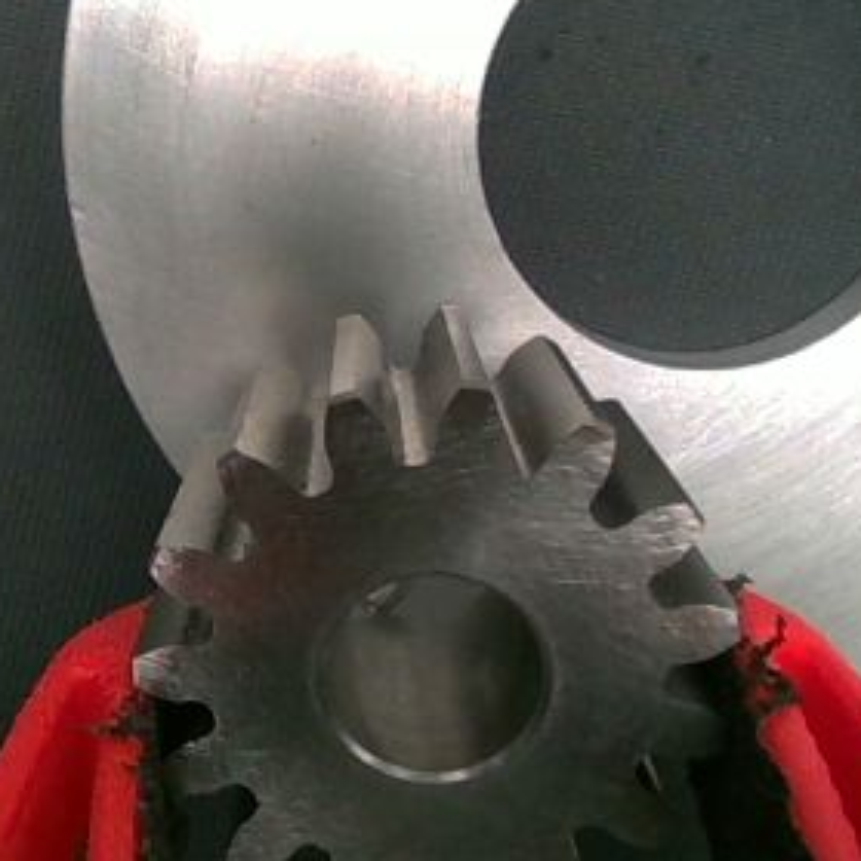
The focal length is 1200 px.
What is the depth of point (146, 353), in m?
0.132
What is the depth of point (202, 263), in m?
0.129
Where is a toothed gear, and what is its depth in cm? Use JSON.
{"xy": [519, 529], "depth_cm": 7.8}
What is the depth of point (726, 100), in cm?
13.0
